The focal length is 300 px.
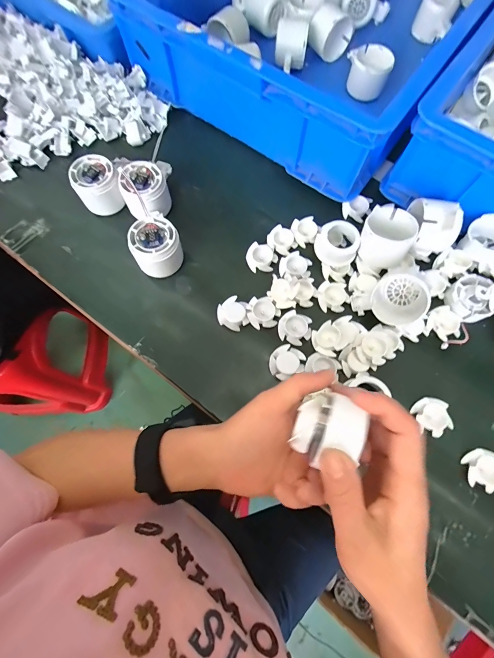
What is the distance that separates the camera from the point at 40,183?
438 mm

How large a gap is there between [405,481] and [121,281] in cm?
41.3

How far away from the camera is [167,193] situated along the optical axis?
399mm

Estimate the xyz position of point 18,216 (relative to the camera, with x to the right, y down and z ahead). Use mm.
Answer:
(-309, -152, 407)

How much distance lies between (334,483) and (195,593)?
0.429 feet

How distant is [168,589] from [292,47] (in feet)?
2.211

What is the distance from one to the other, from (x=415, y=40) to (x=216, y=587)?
84.3cm

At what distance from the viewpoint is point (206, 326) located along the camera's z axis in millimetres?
434

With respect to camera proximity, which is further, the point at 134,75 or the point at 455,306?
the point at 134,75

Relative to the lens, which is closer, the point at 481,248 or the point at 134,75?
the point at 481,248

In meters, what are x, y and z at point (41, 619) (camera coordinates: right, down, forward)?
(-0.108, 0.152, 0.158)

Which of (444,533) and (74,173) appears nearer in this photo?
(444,533)

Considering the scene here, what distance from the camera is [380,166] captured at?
1.409 feet

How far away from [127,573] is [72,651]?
1.71 inches

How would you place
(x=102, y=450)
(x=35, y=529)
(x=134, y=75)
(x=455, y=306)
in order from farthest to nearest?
(x=134, y=75) → (x=455, y=306) → (x=102, y=450) → (x=35, y=529)

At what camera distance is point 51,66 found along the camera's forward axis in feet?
1.463

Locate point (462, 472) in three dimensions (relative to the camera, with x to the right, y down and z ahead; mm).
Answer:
(232, 154, 324)

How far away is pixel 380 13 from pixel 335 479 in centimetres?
74.7

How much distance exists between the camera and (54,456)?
0.886 feet

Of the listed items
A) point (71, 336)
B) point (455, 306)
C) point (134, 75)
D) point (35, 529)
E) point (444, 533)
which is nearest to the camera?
point (35, 529)

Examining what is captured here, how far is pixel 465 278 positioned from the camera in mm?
378

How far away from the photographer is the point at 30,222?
408 millimetres

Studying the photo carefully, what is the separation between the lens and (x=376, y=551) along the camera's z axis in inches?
6.98
